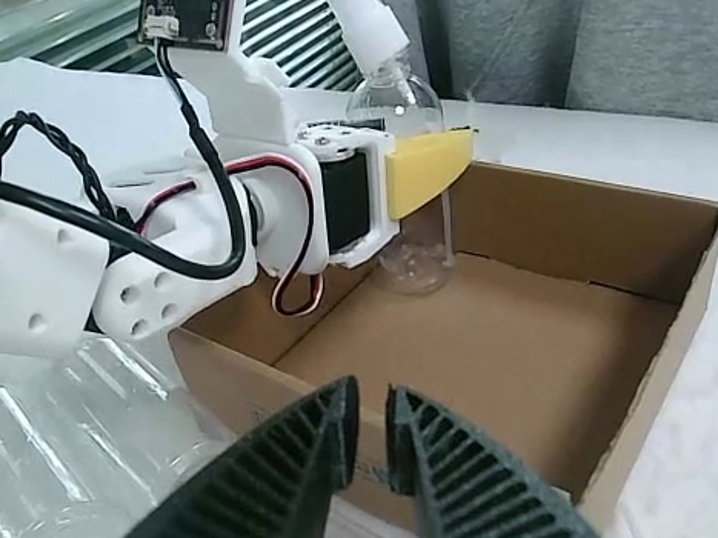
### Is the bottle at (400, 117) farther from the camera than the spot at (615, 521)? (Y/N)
Y.

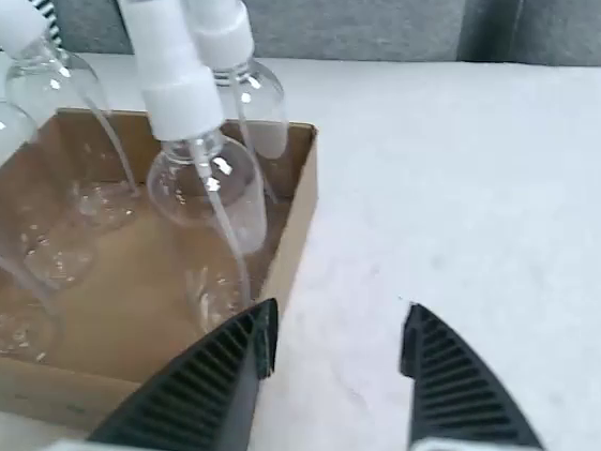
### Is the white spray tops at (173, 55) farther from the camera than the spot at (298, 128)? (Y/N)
N.

